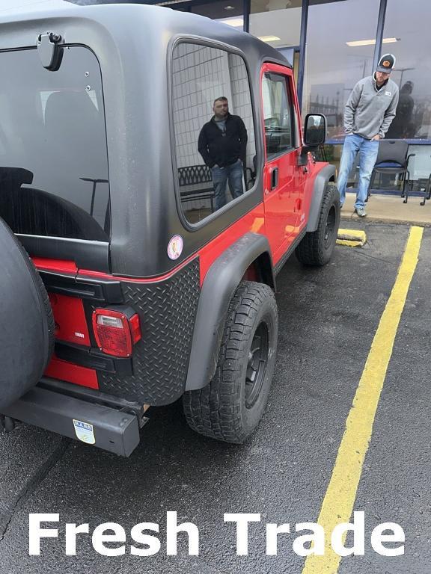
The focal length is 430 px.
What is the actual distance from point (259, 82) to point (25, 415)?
2.23 metres

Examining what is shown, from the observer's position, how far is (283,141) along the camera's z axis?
321 cm

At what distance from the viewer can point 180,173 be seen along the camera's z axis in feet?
5.62

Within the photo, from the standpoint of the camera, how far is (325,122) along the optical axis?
362 cm

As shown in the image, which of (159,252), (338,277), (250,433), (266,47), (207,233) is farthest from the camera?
(338,277)

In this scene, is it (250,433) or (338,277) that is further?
(338,277)

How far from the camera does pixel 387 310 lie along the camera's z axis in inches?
152

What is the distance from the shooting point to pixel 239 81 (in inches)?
92.0

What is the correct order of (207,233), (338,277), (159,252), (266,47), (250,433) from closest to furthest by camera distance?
(159,252) < (207,233) < (250,433) < (266,47) < (338,277)

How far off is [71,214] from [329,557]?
1766mm

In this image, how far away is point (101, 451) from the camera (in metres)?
2.39

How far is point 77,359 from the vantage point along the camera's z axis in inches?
72.4

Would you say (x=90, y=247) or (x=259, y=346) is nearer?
(x=90, y=247)

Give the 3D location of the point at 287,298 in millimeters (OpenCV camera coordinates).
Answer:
(684, 110, 4105)

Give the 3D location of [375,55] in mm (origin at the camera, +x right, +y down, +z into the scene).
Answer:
(2796, -4054, 7590)

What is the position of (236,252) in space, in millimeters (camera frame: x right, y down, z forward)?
(103, -174, 2170)

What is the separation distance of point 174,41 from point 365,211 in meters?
5.67

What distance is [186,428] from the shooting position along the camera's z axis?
2.54 meters

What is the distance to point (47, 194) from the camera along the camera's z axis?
5.63 feet

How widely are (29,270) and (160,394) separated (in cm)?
70

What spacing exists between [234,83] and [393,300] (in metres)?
2.64

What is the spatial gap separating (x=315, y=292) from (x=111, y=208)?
301cm
